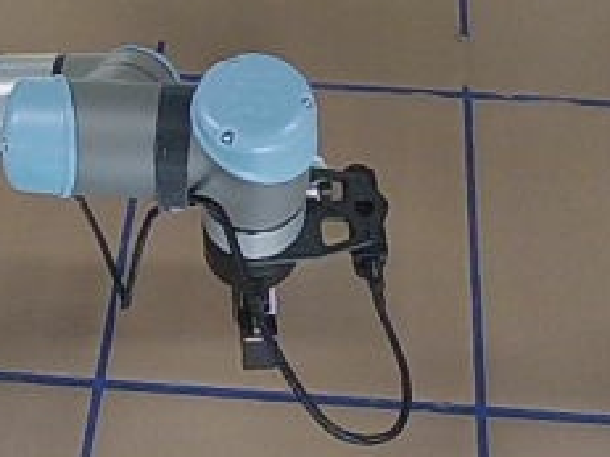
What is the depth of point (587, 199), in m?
1.152
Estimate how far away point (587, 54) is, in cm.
127.8
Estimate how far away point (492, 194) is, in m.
1.154
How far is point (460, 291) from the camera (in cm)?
108.5
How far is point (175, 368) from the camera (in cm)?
103.1
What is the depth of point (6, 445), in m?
0.987
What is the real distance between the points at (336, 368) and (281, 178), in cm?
49.5
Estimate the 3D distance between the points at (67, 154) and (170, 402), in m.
0.500
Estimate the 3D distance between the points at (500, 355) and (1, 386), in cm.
52.8
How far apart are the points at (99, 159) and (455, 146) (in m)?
0.681
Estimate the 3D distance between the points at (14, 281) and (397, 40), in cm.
57.0
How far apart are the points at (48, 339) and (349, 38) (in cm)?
54.0
